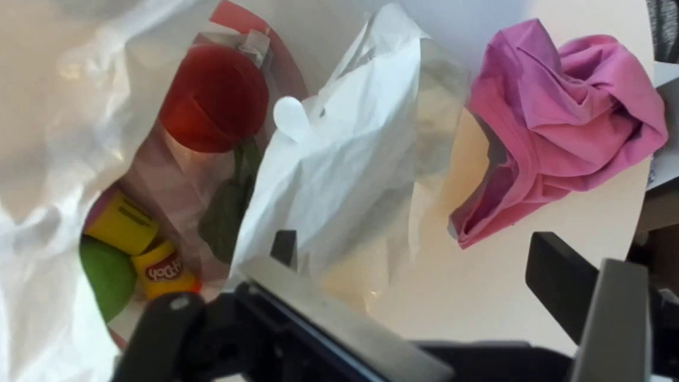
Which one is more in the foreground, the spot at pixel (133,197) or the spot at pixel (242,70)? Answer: It looks like the spot at pixel (242,70) is nearer.
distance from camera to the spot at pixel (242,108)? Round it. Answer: It's about 31 centimeters away.
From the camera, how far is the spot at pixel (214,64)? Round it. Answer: 29 centimeters or so.
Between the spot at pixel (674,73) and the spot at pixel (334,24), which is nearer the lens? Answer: The spot at pixel (334,24) is nearer.
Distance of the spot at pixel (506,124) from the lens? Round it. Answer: I'd estimate 35 centimeters.
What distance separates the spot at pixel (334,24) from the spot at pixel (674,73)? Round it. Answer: Around 123 centimeters.
